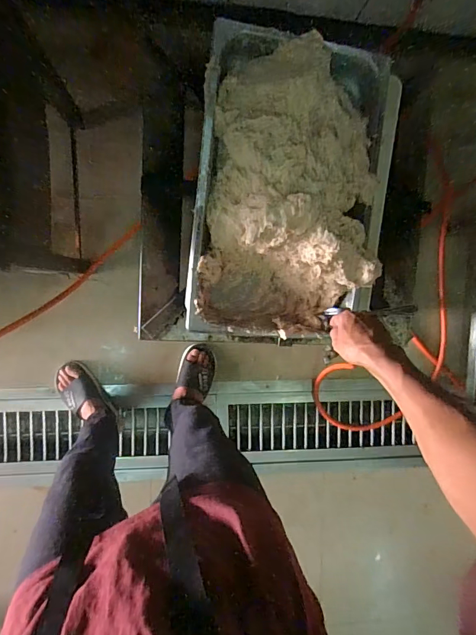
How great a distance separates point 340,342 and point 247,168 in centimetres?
32.7

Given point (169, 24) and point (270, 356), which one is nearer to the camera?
point (169, 24)

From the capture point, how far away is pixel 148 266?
0.820m

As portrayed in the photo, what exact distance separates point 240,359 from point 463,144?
3.023ft

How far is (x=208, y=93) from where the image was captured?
2.254 ft

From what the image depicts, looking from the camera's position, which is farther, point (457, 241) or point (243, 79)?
point (457, 241)

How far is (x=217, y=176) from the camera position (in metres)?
0.724

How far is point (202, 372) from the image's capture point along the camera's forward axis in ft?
4.487

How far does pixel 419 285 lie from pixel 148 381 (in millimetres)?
975

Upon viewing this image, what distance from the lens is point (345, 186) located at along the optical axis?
735mm

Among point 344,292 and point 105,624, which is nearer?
point 105,624

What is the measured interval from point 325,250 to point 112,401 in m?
1.025

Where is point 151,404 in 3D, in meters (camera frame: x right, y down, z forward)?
(-0.314, 0.316, 1.452)

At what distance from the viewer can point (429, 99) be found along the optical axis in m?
0.835

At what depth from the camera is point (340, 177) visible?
2.372 ft

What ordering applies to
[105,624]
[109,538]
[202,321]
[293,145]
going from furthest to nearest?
[202,321] > [293,145] > [109,538] > [105,624]

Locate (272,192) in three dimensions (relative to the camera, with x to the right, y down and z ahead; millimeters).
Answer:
(57, -209, 666)

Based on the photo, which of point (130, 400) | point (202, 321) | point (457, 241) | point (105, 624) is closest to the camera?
point (105, 624)

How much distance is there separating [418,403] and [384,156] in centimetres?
52.6

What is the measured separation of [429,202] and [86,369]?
1.157 metres

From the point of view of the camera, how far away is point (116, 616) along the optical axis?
366mm

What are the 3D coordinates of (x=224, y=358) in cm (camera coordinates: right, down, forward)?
(-4.7, 14.3, 141.1)

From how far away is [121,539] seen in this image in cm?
48.0
